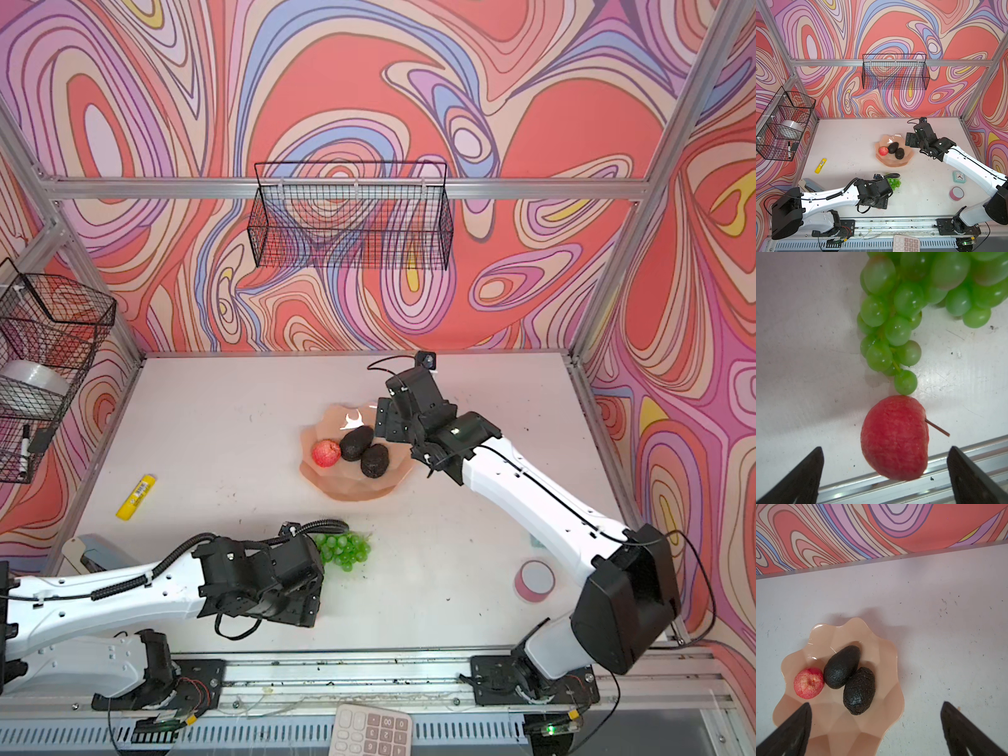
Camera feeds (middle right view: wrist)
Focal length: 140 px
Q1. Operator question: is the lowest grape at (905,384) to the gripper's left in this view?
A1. no

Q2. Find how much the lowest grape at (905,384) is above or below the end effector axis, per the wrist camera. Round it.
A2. 3 cm up

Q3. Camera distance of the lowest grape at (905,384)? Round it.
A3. 11 cm

